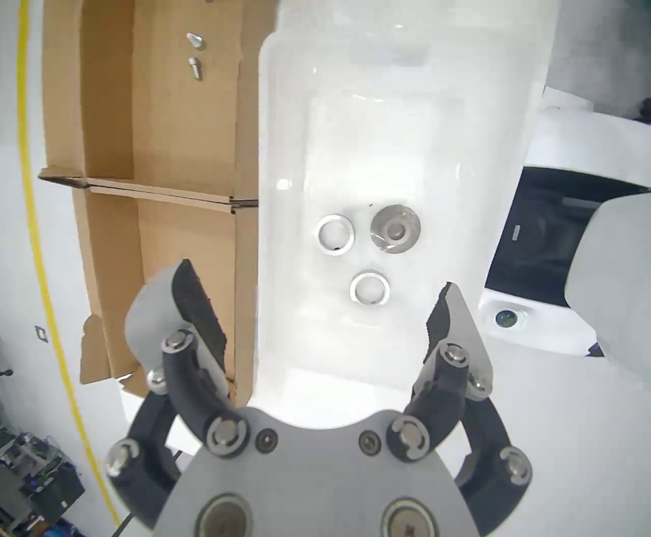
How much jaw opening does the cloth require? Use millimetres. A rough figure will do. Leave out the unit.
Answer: No cloth visible.
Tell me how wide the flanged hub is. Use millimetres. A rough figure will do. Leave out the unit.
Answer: 54
